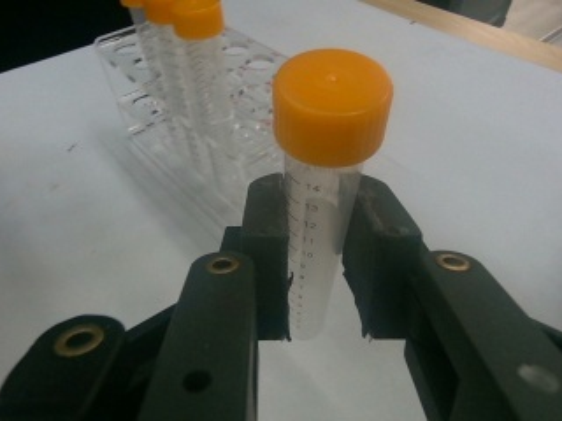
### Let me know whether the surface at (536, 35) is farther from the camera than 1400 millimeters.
Yep

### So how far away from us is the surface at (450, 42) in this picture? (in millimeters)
384 millimeters

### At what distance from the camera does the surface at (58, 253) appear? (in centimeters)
22.3 centimeters

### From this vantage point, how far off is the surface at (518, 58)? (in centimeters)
35.8 centimeters

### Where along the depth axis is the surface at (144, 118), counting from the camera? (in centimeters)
27.1 centimeters

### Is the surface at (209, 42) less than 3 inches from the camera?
Nope

